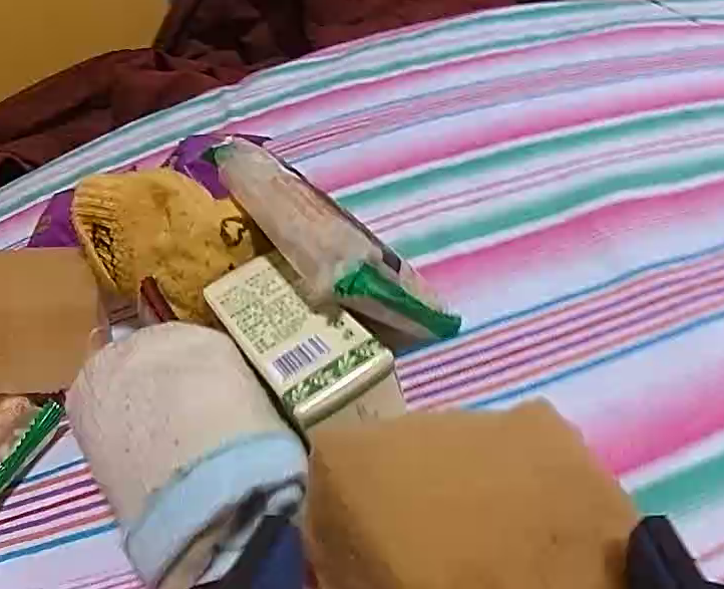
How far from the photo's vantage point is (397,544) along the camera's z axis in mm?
102

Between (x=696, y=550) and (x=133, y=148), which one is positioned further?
(x=133, y=148)

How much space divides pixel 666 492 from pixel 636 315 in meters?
0.068

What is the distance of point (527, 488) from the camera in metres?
0.114

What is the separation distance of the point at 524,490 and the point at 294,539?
46 mm

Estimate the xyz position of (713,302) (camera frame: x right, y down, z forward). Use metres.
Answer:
(0.119, 0.001, 0.185)

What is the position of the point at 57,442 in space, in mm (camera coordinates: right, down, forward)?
(-115, 51, 205)

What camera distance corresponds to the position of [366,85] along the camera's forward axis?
0.362 metres

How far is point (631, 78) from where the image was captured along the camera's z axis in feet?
1.041

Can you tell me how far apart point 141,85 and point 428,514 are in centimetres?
52.6

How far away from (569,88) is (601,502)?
26.6cm

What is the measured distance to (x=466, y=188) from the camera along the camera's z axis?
263mm

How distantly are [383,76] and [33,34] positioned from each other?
712 mm

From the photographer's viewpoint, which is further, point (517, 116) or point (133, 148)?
point (133, 148)

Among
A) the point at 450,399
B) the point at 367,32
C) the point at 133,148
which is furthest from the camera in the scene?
the point at 367,32

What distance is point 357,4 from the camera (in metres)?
0.642

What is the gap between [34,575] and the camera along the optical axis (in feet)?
0.537

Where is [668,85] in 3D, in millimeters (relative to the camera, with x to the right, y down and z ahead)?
(168, -124, 306)

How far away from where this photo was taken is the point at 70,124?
79.5 cm

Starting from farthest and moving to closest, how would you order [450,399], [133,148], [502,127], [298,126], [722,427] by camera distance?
[133,148], [298,126], [502,127], [450,399], [722,427]

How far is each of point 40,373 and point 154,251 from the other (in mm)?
60

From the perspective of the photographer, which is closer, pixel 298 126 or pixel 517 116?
pixel 517 116

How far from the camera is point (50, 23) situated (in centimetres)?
77.9
